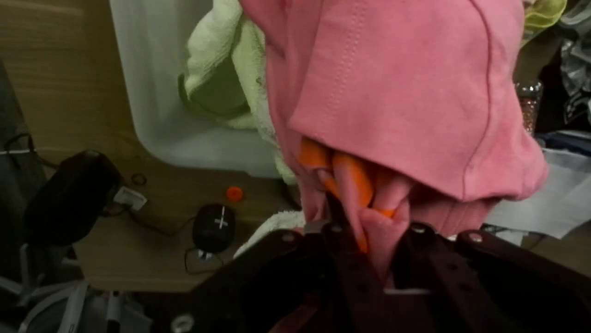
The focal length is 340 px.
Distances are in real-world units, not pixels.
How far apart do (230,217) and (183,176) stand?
0.465ft

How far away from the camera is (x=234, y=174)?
2.495ft

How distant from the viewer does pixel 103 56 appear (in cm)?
59.2

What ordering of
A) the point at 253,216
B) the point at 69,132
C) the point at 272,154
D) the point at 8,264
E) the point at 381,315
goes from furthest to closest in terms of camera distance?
1. the point at 8,264
2. the point at 253,216
3. the point at 69,132
4. the point at 272,154
5. the point at 381,315

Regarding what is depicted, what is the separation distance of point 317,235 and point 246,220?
2.426 ft

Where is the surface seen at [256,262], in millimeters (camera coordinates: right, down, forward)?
(-12, 29, 105)

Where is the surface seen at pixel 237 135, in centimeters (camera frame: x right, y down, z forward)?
(-5.8, -3.2, 33.0)

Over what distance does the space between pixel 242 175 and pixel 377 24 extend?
668mm

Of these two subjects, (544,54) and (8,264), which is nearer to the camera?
(544,54)

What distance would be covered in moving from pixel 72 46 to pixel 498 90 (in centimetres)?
67.1

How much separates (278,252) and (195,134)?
0.241 meters

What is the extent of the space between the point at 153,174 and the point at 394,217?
71.3 centimetres

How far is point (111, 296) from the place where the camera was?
142.7 cm

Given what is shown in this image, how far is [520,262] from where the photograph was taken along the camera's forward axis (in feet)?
0.344

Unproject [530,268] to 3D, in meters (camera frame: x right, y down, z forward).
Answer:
(0.070, 0.030, 0.102)

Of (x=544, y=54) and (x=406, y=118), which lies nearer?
(x=406, y=118)

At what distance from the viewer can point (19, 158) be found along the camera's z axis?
1.547m

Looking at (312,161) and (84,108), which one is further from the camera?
(84,108)

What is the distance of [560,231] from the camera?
35.06 inches

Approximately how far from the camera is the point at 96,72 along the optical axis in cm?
60.8

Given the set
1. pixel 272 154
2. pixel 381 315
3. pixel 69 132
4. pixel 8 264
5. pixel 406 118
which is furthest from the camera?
pixel 8 264

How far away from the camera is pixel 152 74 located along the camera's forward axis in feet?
0.882

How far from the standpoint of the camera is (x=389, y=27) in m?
0.115
